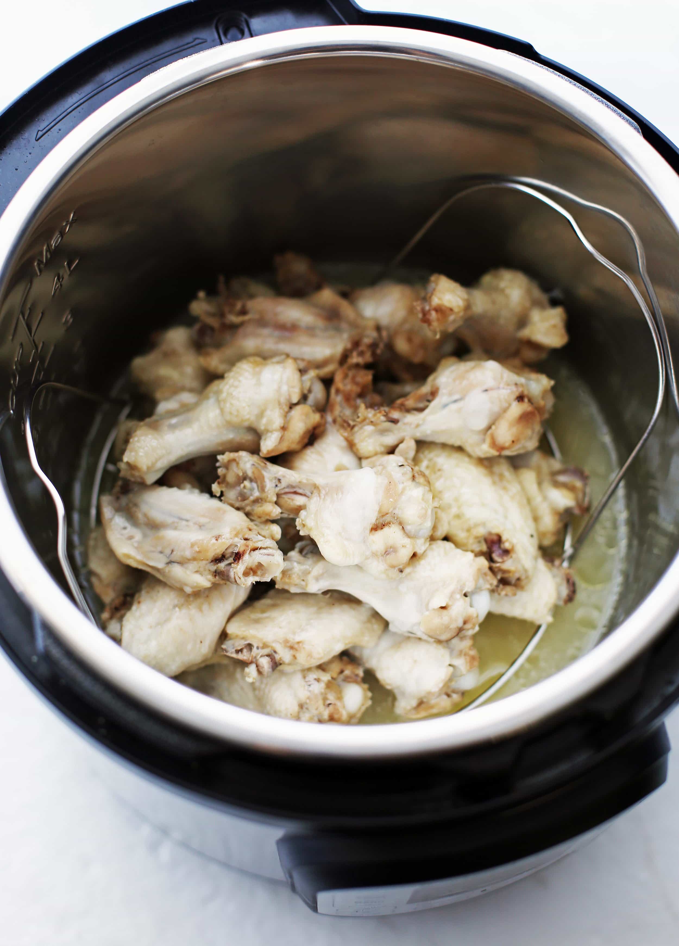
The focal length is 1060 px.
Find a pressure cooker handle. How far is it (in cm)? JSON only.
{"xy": [468, 843], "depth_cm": 28.6}
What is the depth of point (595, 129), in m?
0.33
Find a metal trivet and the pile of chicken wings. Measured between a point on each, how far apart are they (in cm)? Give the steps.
Metal trivet: pixel (460, 194), depth: about 39.6 cm
Pile of chicken wings: pixel (335, 491), depth: about 34.1 cm
Offset across the image: about 12.0 cm
Depth offset = 39.6 - 34.1 = 5.5 cm
Distance = sqrt(offset across the image^2 + depth offset^2) = sqrt(12.0^2 + 5.5^2) = 13.2 cm
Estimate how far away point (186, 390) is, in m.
0.39
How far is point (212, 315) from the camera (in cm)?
40.0
